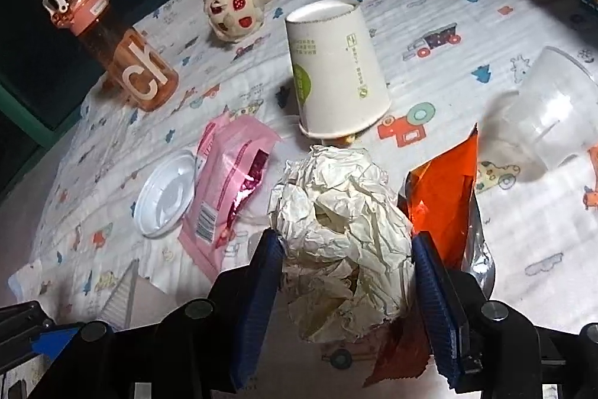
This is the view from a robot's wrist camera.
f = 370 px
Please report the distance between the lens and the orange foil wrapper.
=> 0.141 meters
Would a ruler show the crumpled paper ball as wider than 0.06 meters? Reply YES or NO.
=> NO
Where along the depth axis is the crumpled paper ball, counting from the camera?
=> 0.117 meters
